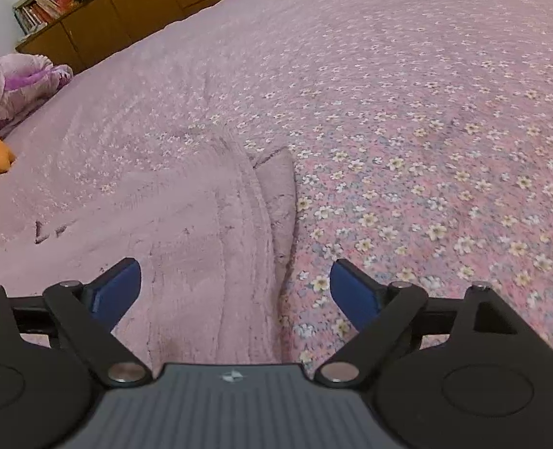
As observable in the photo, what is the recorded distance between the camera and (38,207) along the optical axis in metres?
0.430

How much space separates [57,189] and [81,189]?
0.070m

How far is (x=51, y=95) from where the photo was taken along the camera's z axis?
125.8 centimetres

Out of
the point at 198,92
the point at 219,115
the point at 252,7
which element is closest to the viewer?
the point at 219,115

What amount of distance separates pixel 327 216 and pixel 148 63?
772mm

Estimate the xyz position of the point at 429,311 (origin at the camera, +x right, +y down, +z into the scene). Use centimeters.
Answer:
(4.0, 2.4, 8.8)

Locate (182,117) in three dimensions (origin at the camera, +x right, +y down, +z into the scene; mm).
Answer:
(-122, -140, 450)

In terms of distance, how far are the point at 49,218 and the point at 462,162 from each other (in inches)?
17.44

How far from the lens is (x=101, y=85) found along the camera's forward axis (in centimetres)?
83.3

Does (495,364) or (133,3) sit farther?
(133,3)

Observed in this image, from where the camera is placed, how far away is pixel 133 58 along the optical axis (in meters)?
0.964

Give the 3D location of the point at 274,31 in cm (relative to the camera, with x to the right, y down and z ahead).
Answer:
(0.3, -34.5, 58.5)

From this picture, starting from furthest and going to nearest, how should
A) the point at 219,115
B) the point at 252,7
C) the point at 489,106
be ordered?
1. the point at 252,7
2. the point at 219,115
3. the point at 489,106

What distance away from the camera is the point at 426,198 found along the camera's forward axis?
21.2 centimetres

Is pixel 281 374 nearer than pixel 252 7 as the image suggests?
Yes

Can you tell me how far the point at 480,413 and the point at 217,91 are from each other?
1.597 feet

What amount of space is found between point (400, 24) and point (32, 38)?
249.8 cm

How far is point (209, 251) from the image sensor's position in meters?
0.221

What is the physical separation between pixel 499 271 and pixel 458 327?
4.44 inches

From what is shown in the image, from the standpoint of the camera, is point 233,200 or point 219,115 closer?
point 233,200

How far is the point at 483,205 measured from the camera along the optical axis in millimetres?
191

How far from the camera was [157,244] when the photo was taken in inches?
9.88

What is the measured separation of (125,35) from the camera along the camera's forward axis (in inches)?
76.07
